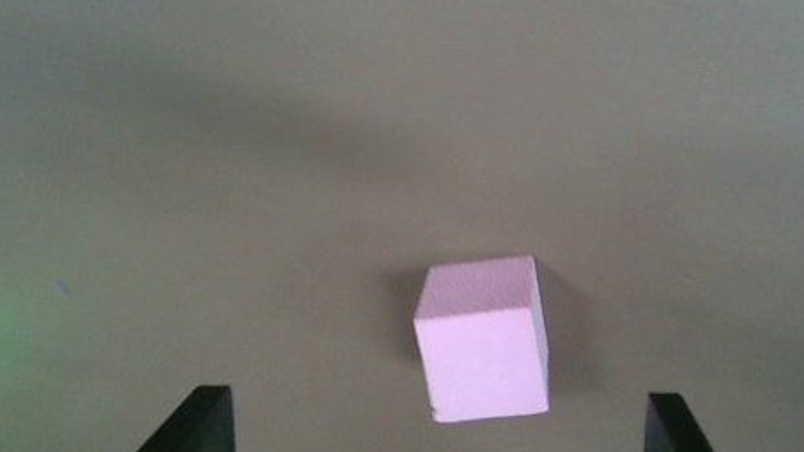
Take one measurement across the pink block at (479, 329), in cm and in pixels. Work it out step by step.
Physical size: about 8.1 cm
Endpoints: (472, 262), (490, 416)
Size in the image = sqrt((490 - 472)^2 + (416 - 262)^2) = 155 px
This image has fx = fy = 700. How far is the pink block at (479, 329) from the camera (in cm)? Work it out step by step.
Distance from the camera = focal length * physical size / size in the image = 700 * 8.1 / 155 = 36.6 cm
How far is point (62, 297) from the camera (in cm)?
43.0
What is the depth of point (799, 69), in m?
0.348
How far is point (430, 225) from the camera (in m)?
0.393
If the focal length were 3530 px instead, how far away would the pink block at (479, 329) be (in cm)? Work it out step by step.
Distance from the camera = focal length * physical size / size in the image = 3530 * 8.1 / 155 = 184.5 cm
